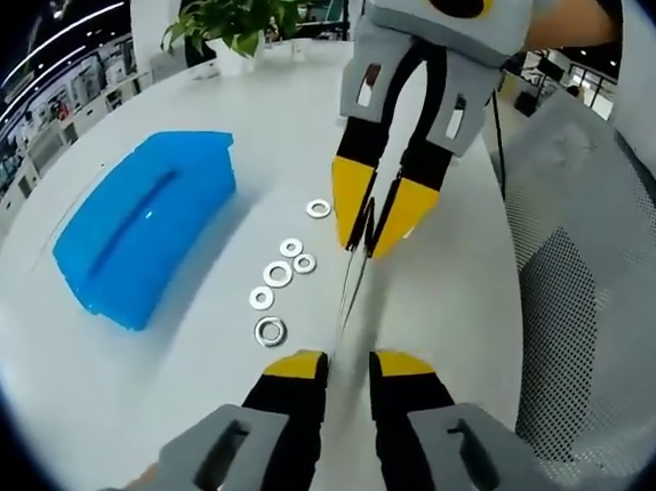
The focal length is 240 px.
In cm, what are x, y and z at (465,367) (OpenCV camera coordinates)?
(8.1, 7.4, 11.4)

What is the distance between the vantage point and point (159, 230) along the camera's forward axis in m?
0.13

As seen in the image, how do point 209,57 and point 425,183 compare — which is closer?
point 425,183

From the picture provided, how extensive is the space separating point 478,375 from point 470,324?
3.5 centimetres

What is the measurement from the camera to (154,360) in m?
0.11

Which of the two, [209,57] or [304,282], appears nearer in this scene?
[304,282]

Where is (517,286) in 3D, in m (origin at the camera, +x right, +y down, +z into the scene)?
(0.148, 0.033, 0.145)

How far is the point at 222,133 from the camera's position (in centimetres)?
17.1

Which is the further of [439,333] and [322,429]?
[439,333]

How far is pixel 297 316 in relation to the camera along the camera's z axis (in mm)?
138

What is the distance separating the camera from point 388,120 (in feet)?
0.35

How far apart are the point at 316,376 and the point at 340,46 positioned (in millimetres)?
1382

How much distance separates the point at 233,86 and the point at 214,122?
8.85 inches

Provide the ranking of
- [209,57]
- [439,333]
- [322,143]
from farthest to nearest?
1. [209,57]
2. [322,143]
3. [439,333]

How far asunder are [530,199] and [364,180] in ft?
0.73

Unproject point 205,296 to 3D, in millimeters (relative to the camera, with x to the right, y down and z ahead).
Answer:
(-82, 34, 143)

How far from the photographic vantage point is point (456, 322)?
0.13 meters

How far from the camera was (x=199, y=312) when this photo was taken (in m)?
0.14

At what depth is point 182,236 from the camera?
0.506 feet

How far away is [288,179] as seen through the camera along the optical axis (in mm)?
213

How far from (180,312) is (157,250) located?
0.143ft

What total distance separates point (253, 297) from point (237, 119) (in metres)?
0.29

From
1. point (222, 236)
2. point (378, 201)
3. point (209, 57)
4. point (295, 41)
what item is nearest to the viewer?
point (222, 236)
